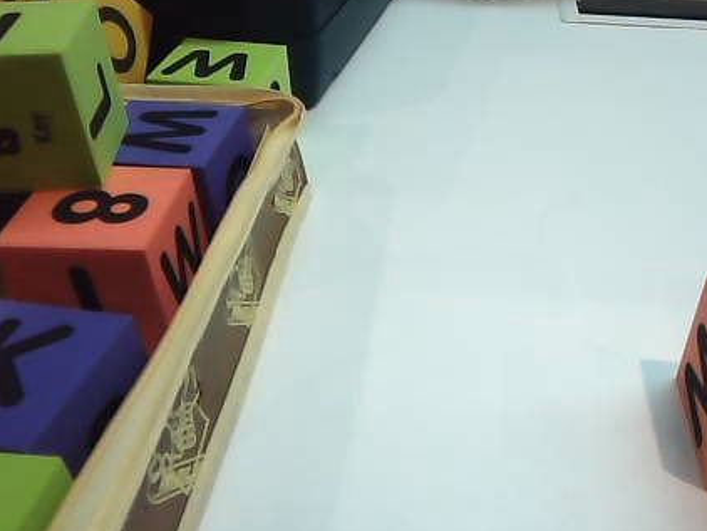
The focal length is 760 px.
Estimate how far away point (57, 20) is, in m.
0.265
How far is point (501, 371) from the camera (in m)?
0.292
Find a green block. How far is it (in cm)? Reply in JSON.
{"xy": [20, 99], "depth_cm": 25.3}
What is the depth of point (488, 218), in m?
0.373
